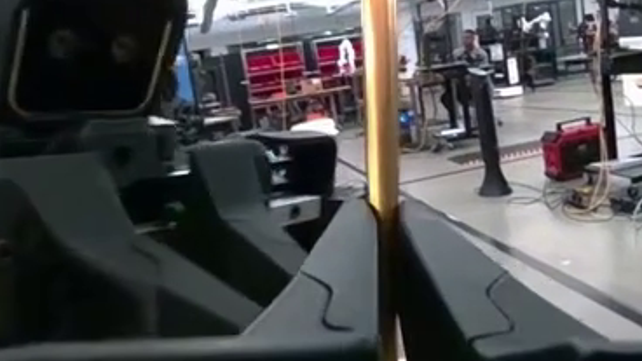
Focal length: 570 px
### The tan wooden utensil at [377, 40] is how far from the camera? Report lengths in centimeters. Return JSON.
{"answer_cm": 10.4}

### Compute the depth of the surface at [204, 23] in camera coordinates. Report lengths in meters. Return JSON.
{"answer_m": 5.298}

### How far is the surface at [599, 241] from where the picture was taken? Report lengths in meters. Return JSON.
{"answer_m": 3.210}

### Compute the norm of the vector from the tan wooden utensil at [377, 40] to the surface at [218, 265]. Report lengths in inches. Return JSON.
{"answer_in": 3.1}

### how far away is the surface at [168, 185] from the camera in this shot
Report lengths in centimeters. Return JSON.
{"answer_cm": 17.2}

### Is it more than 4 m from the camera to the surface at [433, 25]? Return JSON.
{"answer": true}

